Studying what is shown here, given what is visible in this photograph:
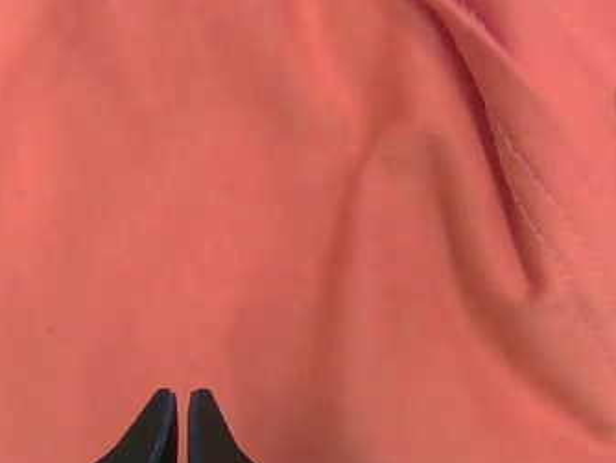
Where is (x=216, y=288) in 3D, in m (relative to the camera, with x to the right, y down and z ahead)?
(-0.024, 0.015, 0.189)

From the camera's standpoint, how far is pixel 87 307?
180 mm

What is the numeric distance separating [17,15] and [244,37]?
0.06m

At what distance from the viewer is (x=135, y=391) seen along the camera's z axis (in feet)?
0.59

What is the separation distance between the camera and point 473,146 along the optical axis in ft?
0.60

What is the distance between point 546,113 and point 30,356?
13.6 cm

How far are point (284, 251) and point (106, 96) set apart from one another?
0.202 ft

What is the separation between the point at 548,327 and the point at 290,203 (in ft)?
0.23

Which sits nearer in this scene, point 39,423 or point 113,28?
point 39,423

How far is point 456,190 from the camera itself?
0.18 meters

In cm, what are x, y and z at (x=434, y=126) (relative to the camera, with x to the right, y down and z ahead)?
(3.0, -2.5, 18.4)

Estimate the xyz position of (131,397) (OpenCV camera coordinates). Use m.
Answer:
(-0.045, 0.042, 0.179)

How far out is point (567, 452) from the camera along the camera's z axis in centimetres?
19.0

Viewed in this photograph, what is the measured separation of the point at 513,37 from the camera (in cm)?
18.3

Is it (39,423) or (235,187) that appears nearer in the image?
(39,423)

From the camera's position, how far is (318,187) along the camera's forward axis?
19.3cm

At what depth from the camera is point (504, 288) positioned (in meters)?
0.18

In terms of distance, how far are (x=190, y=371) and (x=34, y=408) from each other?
0.04 meters

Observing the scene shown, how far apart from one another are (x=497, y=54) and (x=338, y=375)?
8.4 centimetres

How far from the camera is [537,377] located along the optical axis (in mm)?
188
